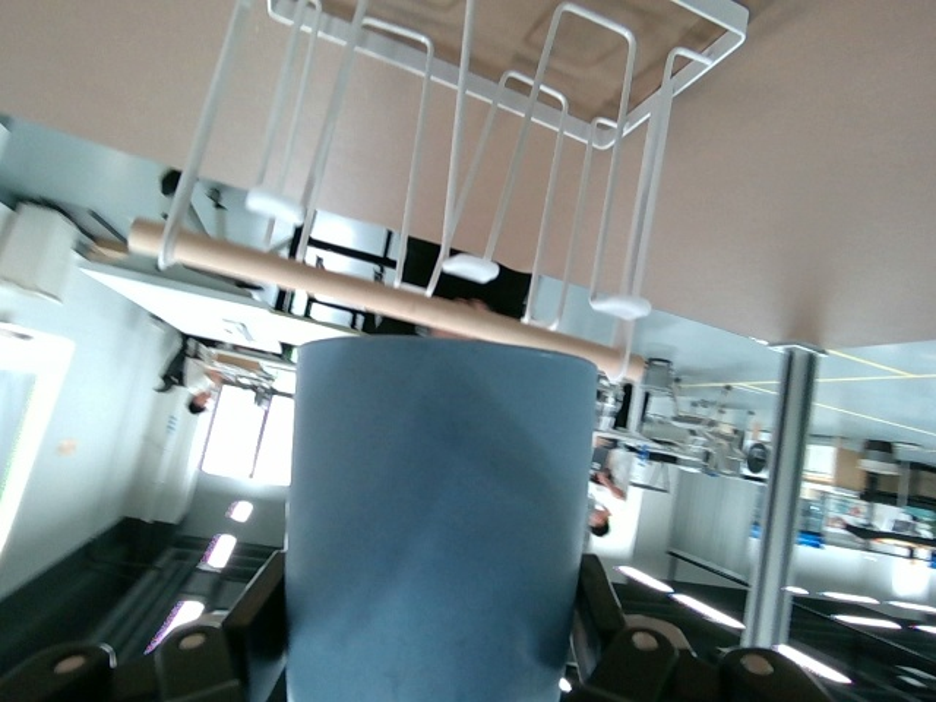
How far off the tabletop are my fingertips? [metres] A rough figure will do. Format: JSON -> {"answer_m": 0.26}
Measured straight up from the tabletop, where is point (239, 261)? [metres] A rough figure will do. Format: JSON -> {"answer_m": 0.16}
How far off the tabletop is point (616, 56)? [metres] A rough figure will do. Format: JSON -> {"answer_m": 0.00}
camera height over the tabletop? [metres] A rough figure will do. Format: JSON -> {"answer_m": 0.22}
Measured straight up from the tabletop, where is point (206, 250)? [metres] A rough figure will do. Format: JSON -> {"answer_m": 0.16}
